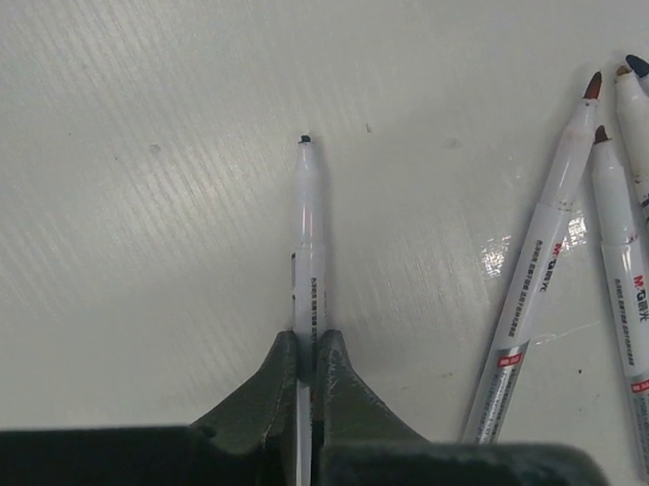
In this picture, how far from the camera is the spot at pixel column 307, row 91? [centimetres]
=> roughly 12.7 cm
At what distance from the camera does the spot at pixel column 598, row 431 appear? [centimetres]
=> roughly 15.5 cm
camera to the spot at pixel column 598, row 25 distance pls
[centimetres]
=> roughly 11.9 cm
